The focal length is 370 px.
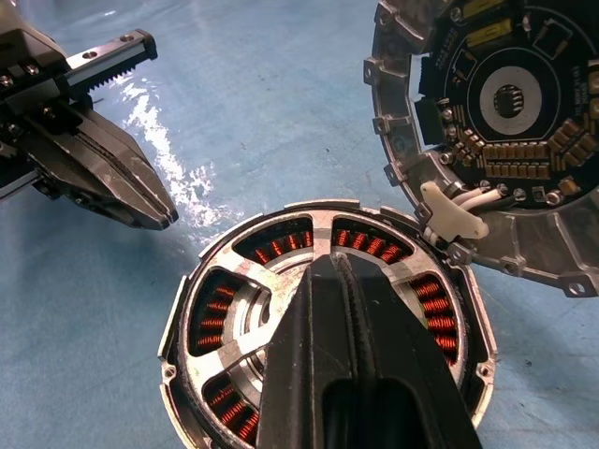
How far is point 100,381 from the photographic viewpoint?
0.143 m

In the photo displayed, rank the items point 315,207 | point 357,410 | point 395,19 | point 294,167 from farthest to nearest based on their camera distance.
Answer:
point 294,167, point 315,207, point 395,19, point 357,410

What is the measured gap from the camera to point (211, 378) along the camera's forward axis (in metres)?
0.099

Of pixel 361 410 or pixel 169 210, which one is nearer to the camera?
pixel 361 410

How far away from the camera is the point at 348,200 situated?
129mm

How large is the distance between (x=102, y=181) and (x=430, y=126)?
11.2 cm

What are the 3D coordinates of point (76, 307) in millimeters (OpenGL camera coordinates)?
(-97, -37, -166)

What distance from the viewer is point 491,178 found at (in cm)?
9.5

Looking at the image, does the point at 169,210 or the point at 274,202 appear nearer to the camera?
the point at 169,210

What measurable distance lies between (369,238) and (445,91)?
50 mm

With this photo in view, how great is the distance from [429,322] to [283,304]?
4.1cm

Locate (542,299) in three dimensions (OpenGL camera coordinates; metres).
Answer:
(0.089, -0.027, -0.133)

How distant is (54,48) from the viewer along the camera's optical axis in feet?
0.497

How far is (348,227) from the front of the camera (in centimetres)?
12.4

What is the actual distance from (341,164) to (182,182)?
8.9 cm

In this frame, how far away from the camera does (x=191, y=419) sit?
95 millimetres

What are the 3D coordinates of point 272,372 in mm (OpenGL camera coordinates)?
(-4, -25, -64)

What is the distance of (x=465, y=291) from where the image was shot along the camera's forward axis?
102 mm

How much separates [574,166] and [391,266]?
0.169 feet

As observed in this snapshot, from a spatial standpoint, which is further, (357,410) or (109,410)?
(109,410)

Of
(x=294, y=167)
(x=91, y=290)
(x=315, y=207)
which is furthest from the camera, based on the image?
(x=294, y=167)

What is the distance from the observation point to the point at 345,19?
326mm

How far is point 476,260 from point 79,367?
0.151m
